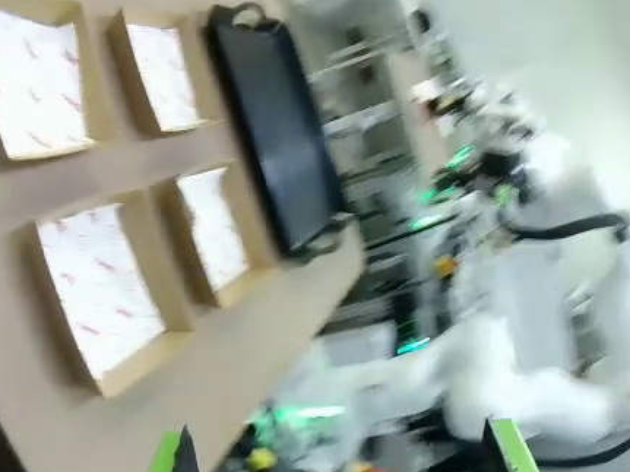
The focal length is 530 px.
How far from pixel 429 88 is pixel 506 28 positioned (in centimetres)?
177.6

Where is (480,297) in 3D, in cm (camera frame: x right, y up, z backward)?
(81.8, -30.1, -252.8)

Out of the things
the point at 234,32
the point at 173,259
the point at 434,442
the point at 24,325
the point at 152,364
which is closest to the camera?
the point at 24,325

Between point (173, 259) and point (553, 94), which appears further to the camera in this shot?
point (553, 94)

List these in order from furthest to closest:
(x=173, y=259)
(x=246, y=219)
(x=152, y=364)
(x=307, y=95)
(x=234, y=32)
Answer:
1. (x=307, y=95)
2. (x=234, y=32)
3. (x=246, y=219)
4. (x=173, y=259)
5. (x=152, y=364)

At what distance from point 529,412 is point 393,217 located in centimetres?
180.5

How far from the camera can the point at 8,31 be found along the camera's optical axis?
1.218 feet

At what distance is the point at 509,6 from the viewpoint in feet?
12.650

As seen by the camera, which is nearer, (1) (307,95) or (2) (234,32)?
(2) (234,32)

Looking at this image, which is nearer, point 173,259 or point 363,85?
point 173,259

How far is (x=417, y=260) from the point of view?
2428 millimetres

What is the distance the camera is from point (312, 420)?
0.927 metres

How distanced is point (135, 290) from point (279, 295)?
271 mm

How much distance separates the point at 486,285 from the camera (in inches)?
99.22

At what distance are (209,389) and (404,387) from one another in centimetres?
48.4

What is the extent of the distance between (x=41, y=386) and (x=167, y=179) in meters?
0.250

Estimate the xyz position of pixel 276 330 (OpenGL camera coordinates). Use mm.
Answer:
(-49, -122, -672)

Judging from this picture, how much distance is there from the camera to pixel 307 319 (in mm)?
754

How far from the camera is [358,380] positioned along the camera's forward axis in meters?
0.938

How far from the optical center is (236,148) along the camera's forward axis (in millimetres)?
684

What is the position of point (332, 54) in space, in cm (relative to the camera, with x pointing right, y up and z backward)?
(13.2, 145.3, -408.0)

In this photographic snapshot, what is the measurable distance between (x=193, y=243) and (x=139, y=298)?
85mm

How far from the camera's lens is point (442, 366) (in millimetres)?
903
